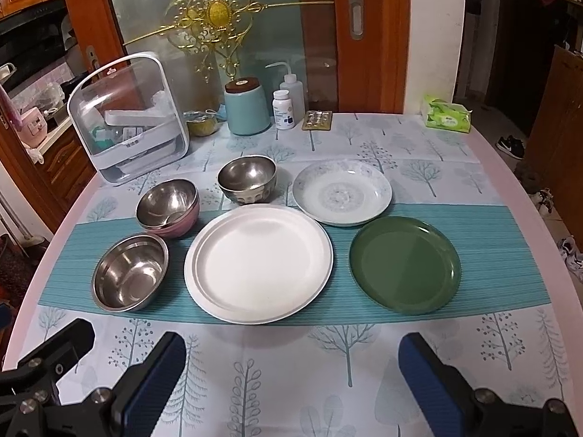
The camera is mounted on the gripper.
1. Which side of the image, left or right, is nearer to the pink-sided steel bowl located at [168, 209]?
left
2. Does the pink-sided steel bowl located at [168, 209] come before or after the image centre in a left-to-right scan?
before
3. Swinging the camera to the left, is the green plate located at [405, 264] lost from view earlier or later than the middle of the current shot?
earlier
4. Would the green plate located at [405, 264] be on the left or right hand side of a person facing the camera head-on?
left
